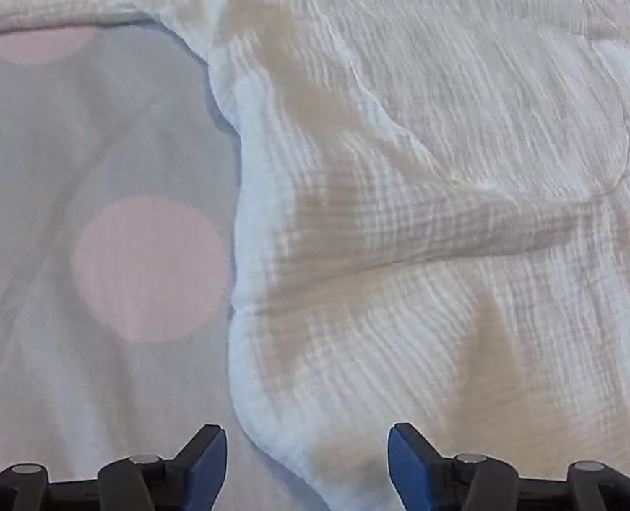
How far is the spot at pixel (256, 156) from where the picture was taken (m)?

0.259 m

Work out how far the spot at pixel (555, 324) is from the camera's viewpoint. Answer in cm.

27.0 cm

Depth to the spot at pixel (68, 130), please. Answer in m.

0.266 m

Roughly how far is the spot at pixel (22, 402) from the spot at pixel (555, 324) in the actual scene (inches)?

10.5 in

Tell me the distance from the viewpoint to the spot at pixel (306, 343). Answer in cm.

23.1 cm

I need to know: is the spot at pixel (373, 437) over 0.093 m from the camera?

yes

